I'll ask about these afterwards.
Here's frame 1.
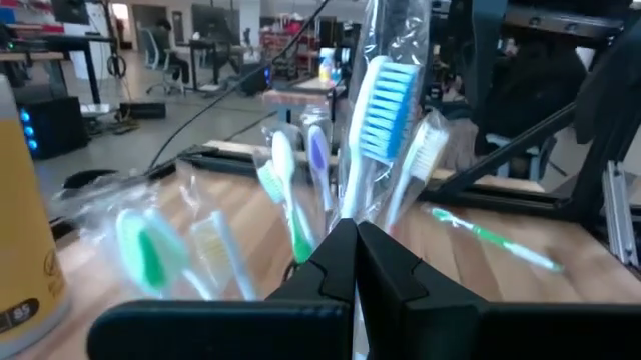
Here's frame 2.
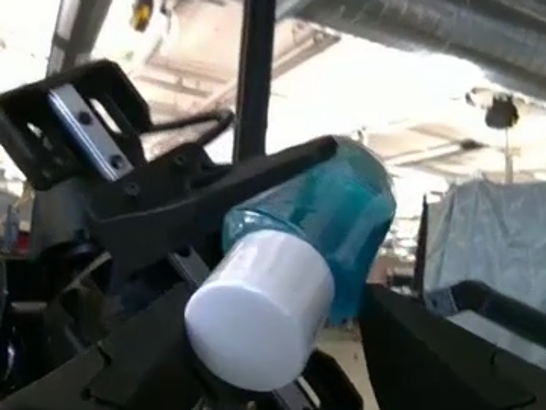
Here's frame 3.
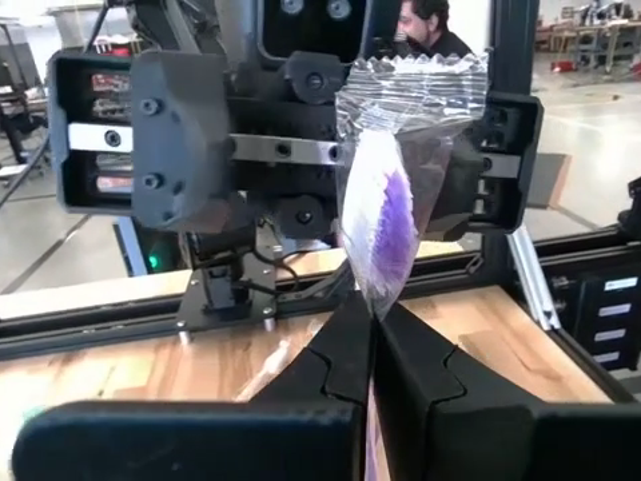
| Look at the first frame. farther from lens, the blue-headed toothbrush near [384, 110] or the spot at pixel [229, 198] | spot at pixel [229, 198] |
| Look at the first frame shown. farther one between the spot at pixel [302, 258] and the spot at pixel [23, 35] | spot at pixel [23, 35] |
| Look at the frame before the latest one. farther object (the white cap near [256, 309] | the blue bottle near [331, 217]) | blue bottle |
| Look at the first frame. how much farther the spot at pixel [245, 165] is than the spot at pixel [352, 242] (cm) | 55 |
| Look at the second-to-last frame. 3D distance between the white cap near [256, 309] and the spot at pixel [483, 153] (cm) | 487 |
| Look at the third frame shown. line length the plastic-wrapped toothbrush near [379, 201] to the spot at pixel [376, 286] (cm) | 2 |
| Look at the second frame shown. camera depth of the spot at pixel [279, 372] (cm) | 9 |
